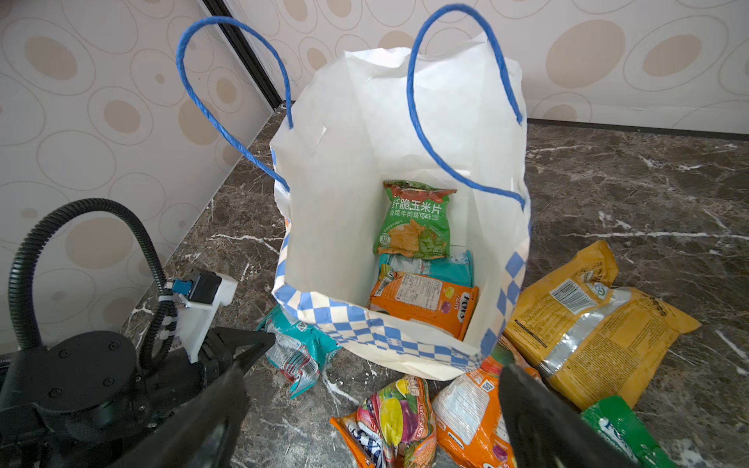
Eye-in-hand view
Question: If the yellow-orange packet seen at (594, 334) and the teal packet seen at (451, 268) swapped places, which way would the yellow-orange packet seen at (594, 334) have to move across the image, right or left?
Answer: left

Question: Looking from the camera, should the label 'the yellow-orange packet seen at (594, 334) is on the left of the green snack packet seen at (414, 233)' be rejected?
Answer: yes

